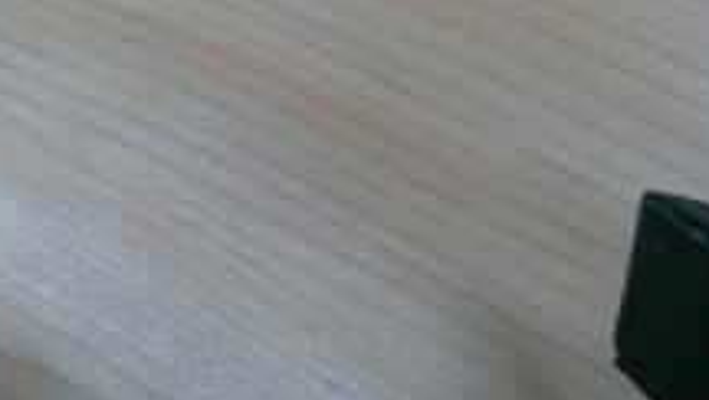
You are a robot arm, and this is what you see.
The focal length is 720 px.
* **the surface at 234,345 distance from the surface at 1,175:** 4.9cm.
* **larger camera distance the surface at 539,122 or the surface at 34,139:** The surface at 539,122.
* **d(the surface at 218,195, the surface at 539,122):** 6.2cm.
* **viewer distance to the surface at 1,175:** 11.3cm.
